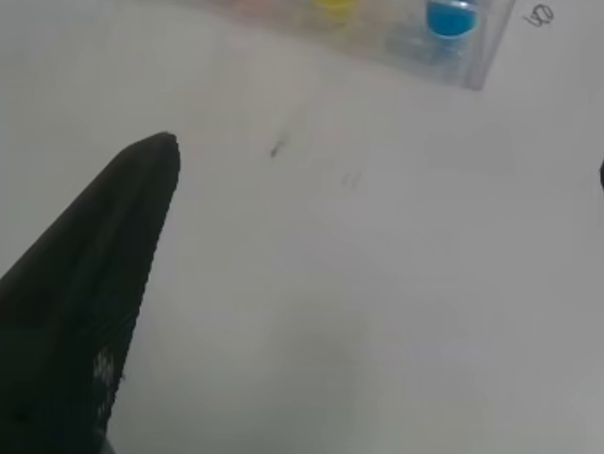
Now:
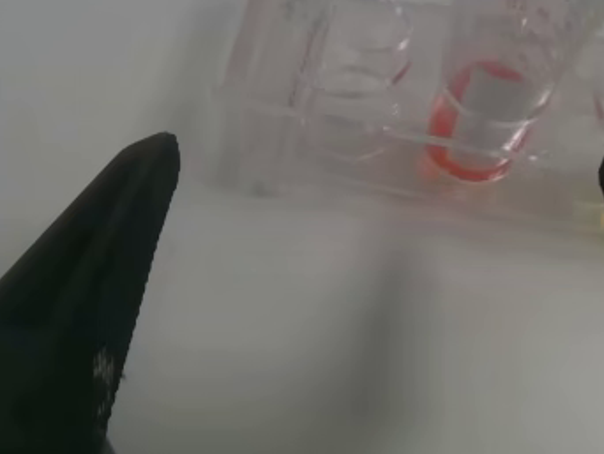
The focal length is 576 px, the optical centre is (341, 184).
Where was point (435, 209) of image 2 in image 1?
[249, 0]
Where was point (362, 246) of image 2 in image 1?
[212, 12]
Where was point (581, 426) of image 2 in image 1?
[281, 89]
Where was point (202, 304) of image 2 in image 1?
[136, 28]
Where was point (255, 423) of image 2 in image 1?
[142, 72]
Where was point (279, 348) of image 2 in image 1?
[162, 47]
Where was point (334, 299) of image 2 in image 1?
[192, 31]
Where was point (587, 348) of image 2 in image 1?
[296, 61]
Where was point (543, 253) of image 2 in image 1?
[292, 21]
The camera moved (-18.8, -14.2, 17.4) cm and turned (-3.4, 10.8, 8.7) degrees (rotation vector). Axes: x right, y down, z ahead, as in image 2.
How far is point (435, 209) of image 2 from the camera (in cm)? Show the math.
Match in image 1: (249, 0)
Lens distortion: small
Corrected for the turn = (249, 0) rotated by (3.4, -10.8, -8.7) degrees = (98, -24)
Parallax in x = 98 - 435 = -337 px
Pixels from centre = 98 - 341 = -243 px
Depth = (focal length * move right - pixels from centre * move ahead) / parallax = (576 * (-18.8) - (-243) * 17.4) / (-337) = (-10828.8 - (-4228.2)) / (-337) = -6600.6 / (-337) = 19.6 cm
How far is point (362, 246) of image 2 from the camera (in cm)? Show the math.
Match in image 1: (212, 12)
Lens distortion: small
Corrected for the turn = (212, 12) rotated by (3.4, -10.8, -8.7) degrees = (58, -7)
Parallax in x = 58 - 362 = -304 px
Pixels from centre = 58 - 341 = -283 px
Depth = (focal length * move right - pixels from centre * move ahead) / parallax = (576 * (-18.8) - (-283) * 17.4) / (-304) = (-10828.8 - (-4924.2)) / (-304) = -5904.6 / (-304) = 19.4 cm
